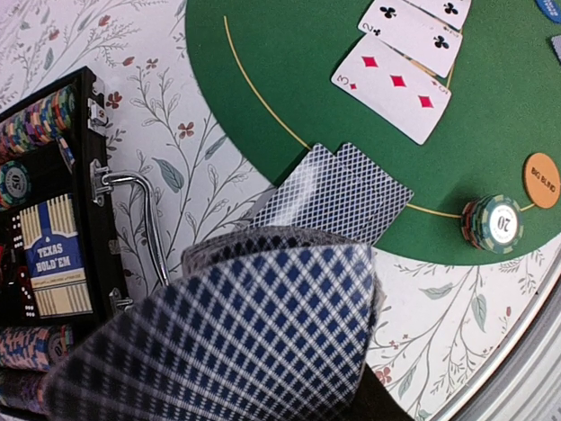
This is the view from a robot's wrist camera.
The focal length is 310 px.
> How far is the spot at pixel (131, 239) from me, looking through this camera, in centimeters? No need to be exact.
22 centimeters.
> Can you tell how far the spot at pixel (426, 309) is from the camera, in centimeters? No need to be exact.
20 centimeters.
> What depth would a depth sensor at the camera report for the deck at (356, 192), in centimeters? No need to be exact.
20 centimeters.
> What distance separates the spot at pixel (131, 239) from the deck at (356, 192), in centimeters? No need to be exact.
17 centimeters.
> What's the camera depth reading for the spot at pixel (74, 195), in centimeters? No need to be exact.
18 centimeters.
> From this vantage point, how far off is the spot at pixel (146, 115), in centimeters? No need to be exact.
22 centimeters.
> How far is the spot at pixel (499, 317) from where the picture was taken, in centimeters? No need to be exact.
20 centimeters.
